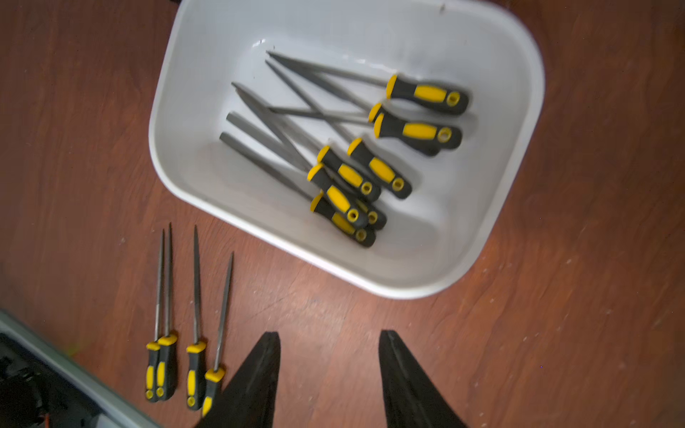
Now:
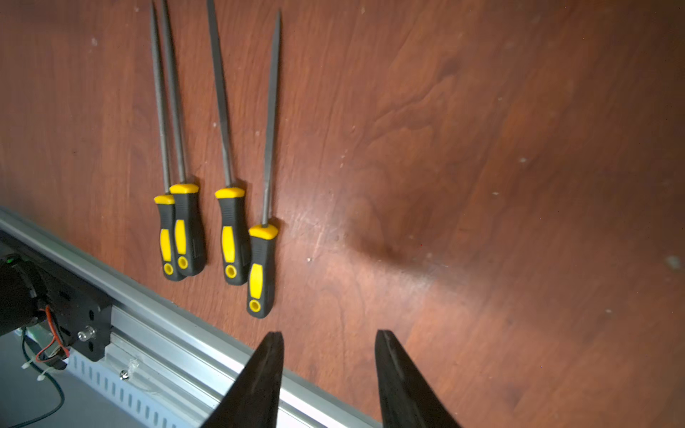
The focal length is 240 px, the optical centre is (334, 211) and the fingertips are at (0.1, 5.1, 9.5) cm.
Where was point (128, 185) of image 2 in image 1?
[129, 328]
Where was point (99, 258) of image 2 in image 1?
[97, 375]
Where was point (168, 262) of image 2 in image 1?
[149, 390]
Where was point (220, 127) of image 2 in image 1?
[194, 304]
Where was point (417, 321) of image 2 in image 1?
out of view
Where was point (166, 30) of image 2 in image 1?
[169, 245]
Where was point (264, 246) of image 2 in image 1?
[214, 385]
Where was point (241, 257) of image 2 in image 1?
[199, 391]
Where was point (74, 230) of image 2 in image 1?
[81, 352]
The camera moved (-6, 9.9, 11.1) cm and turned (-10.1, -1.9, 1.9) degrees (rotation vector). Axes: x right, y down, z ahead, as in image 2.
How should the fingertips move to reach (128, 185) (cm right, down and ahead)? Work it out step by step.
In image 1: (129, 328)
Lens distortion: small, but non-square pixels can throw off triangulation
Depth: about 18.3 cm
Right of the camera = (x - centre x) * depth / focal length = (128 - 334) * 18.3 / 240 = -15.7 cm
Down from the camera = (y - centre y) * depth / focal length = (185 - 211) * 18.3 / 240 = -2.0 cm
From the fingertips = (right, down, depth) - fingertips = (-15.7, -2.0, 18.3) - (0.1, 5.1, 9.5) = (-15.8, -7.1, 8.8) cm
Between the fingers? no
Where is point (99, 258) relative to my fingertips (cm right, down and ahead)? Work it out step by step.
In image 1: (97, 375)
Lens distortion: small, but non-square pixels can throw off triangulation
Depth: about 20.9 cm
Right of the camera: about -20.4 cm
Down from the camera: about 3.8 cm
From the fingertips = (right, down, depth) - fingertips = (-20.4, 3.8, 20.9) - (0.1, 5.1, 9.5) = (-20.5, -1.3, 11.4) cm
Between the fingers? no
